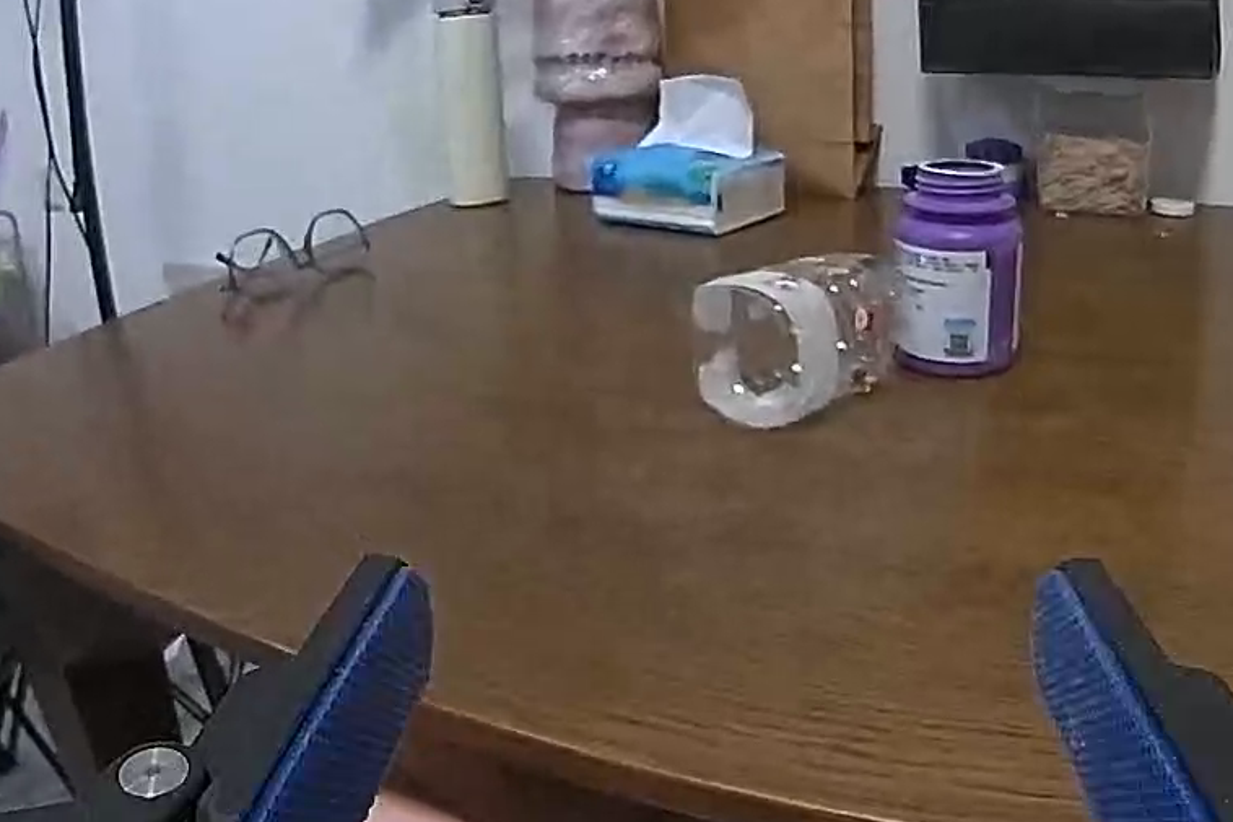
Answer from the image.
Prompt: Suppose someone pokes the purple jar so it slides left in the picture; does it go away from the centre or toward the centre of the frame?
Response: Toward the centre.

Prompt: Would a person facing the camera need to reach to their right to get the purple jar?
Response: No.

